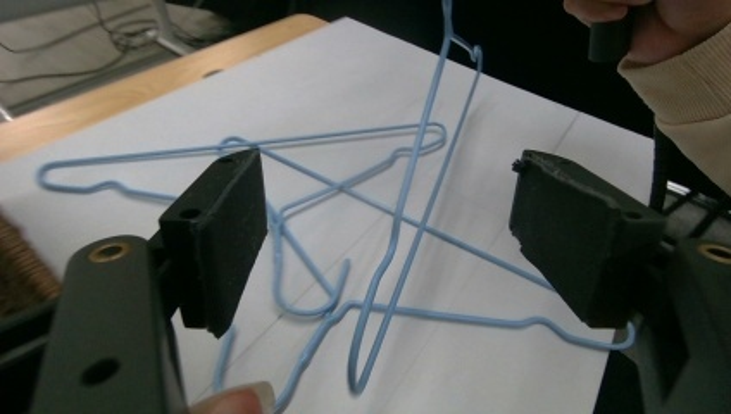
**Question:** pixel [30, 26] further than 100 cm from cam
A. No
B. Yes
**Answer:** B. Yes

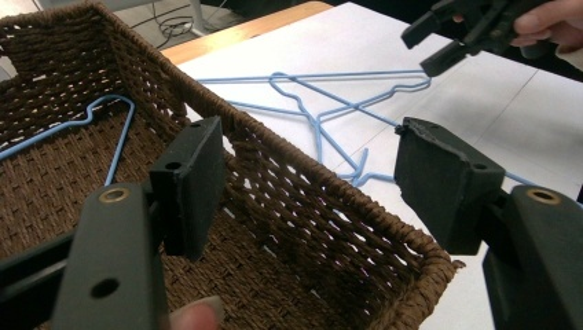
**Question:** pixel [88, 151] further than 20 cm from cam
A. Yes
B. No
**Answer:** A. Yes

